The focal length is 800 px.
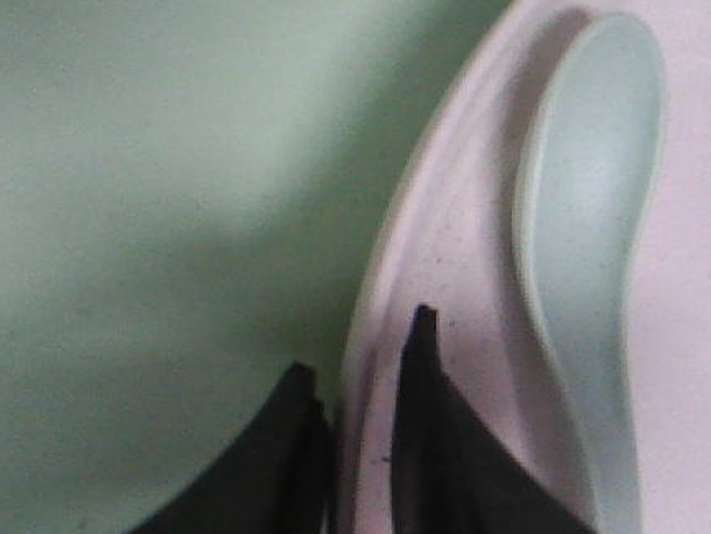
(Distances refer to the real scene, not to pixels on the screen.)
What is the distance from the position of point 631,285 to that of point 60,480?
11.8 cm

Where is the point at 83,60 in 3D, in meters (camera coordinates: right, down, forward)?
(-0.042, -0.032, 0.126)

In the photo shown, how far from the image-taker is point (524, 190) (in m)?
0.148

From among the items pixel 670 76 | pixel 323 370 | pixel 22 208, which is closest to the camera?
pixel 22 208

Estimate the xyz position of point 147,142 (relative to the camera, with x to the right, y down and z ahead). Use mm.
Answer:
(-34, -20, 131)

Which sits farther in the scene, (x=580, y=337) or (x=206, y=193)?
(x=580, y=337)

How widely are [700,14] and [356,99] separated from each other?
0.273 feet

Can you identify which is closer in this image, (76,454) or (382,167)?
(76,454)

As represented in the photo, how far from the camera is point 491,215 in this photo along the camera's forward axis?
14.9 cm

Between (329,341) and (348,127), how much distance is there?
0.128 feet

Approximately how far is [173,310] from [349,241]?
1.34 inches

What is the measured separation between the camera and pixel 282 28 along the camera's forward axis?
140mm

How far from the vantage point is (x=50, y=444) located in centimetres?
12.8

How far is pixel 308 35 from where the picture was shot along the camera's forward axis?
0.467 feet

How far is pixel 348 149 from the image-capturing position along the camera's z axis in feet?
0.481

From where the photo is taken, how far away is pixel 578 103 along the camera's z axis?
0.148 meters

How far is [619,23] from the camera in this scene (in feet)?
0.494

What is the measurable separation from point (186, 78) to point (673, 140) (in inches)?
4.27

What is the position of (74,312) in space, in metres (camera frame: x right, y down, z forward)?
(-0.044, 0.007, 0.128)

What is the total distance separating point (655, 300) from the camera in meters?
0.178

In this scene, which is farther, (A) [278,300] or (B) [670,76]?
(B) [670,76]

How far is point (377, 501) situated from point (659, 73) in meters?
0.100

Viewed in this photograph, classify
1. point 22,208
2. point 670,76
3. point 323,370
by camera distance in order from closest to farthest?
1. point 22,208
2. point 323,370
3. point 670,76
